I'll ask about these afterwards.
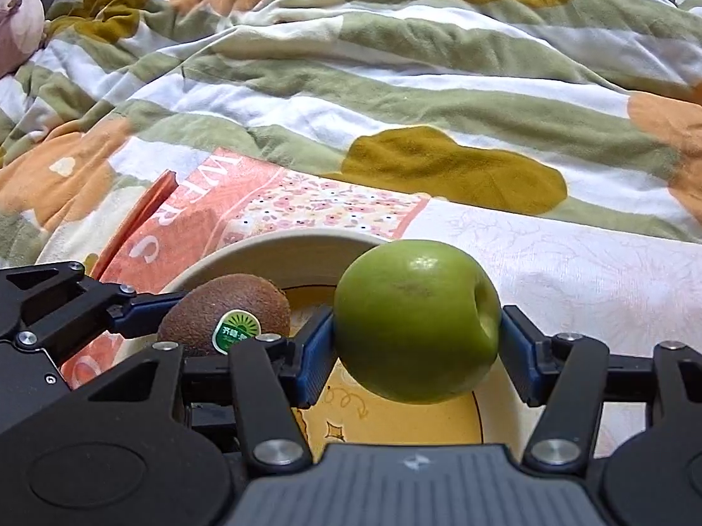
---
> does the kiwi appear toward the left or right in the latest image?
left
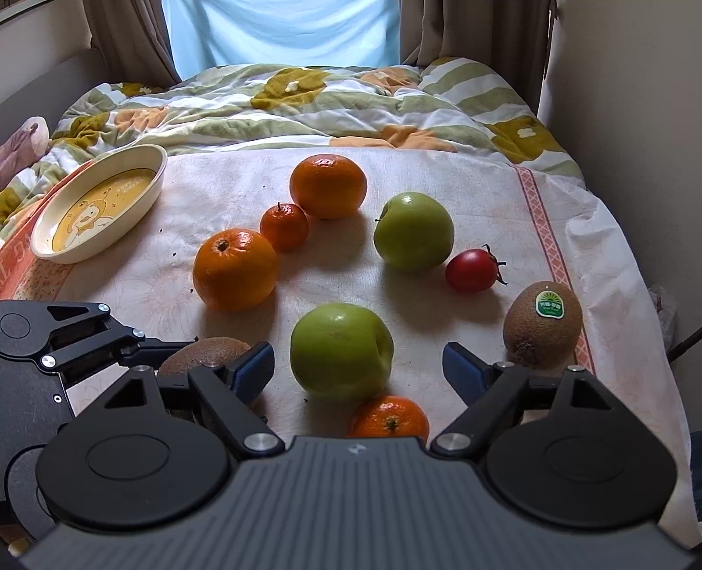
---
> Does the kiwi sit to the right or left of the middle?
right
